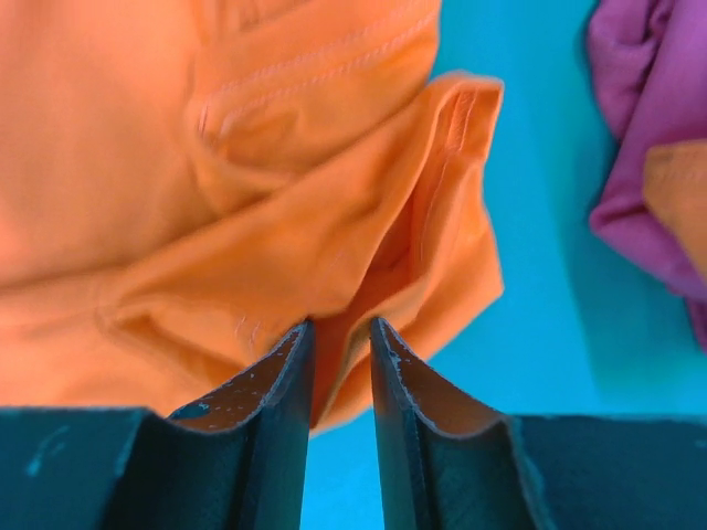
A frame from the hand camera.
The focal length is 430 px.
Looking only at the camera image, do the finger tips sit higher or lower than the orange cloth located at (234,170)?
In the camera image, the finger tips appear lower than the orange cloth located at (234,170).
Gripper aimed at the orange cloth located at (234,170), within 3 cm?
no
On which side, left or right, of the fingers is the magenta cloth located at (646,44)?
Relative to the gripper, the magenta cloth located at (646,44) is on the right.
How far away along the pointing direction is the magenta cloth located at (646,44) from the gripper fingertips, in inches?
Counting only the direction the gripper points, the magenta cloth located at (646,44) is ahead of the jaw tips by 4.3 in.
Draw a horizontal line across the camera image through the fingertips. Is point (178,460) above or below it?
In the camera image, point (178,460) is below the fingertips.
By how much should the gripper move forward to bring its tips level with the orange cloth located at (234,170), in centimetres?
The gripper's remaining advance to be level with the orange cloth located at (234,170) is 4.8 cm.
